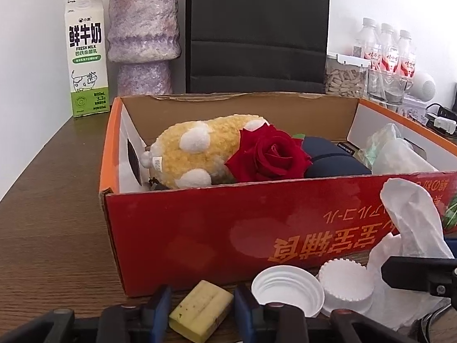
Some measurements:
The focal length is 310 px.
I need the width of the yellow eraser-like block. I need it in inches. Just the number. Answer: 0.9
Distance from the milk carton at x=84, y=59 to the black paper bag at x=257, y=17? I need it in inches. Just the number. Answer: 12.3
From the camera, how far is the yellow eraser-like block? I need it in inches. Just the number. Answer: 5.8
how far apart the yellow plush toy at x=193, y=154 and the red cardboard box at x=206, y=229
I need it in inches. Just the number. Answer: 3.1
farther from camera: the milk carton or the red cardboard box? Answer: milk carton
